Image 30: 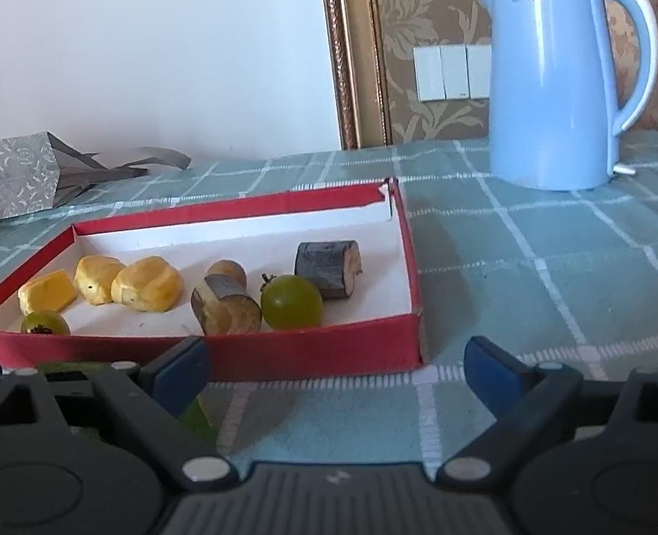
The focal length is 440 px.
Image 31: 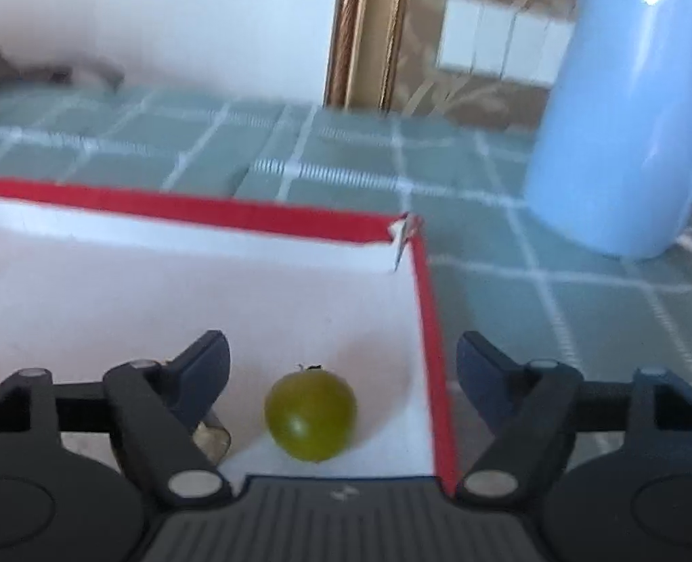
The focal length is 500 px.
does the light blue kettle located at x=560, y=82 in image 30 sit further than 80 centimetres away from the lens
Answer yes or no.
No

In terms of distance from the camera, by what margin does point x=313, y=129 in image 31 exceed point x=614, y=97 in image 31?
17.2 centimetres

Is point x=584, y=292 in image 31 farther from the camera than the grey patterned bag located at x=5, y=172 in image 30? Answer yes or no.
No

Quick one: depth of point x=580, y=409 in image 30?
8.0 centimetres

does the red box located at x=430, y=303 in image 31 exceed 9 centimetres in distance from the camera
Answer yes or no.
Yes

